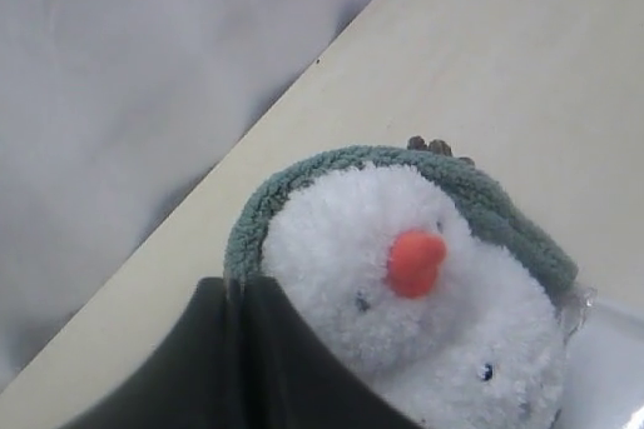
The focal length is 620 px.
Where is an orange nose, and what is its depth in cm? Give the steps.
Location: (416, 258)
Opposite edges: (401, 296), (425, 231)
Size in the image = sqrt((425 - 401)**2 + (296 - 231)**2) = 69 px
True size ~ 3.1 cm
Distance from the camera = focal length * true size / size in the image = 620 * 3.1 / 69 = 27.9 cm
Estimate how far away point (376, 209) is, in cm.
28.4
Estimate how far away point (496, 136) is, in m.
0.544
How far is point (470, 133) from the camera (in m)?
0.561
